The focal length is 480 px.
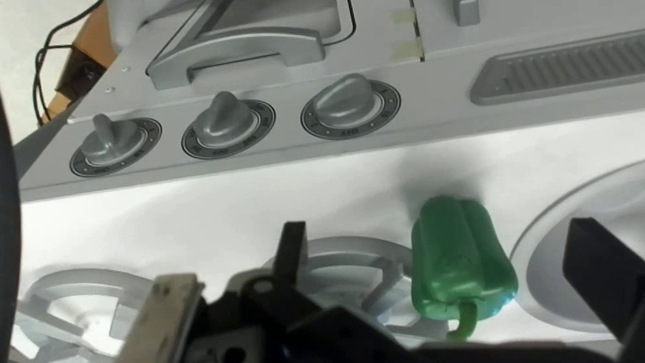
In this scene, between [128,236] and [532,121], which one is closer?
[532,121]

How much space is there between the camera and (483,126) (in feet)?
0.762

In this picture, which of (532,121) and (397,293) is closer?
(532,121)

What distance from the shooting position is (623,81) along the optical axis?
232 mm

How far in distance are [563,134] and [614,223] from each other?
85mm

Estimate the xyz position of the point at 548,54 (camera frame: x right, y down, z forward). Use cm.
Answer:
(13.3, -7.5, 27.3)

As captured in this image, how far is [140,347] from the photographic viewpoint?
9.5cm

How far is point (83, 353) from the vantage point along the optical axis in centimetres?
35.2

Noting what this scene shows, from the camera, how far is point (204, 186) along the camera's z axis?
0.261m

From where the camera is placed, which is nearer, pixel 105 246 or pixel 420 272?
pixel 420 272

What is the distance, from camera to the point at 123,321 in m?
0.315

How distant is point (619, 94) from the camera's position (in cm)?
22.6

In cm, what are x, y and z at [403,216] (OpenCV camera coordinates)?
(4.5, 1.9, 26.3)

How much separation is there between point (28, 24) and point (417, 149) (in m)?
1.227

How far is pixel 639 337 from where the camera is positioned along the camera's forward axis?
0.085 metres

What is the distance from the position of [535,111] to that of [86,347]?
0.337m

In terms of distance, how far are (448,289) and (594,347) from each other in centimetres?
18.5

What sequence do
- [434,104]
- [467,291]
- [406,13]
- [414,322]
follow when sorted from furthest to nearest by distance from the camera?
[406,13] → [414,322] → [434,104] → [467,291]

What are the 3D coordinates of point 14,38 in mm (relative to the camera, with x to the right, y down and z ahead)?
(-725, -338, 1184)

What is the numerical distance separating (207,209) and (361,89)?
0.360 ft

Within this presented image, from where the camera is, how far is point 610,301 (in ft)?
0.424

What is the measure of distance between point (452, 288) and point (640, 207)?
133 millimetres

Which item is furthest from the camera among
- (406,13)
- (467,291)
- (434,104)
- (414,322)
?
(406,13)
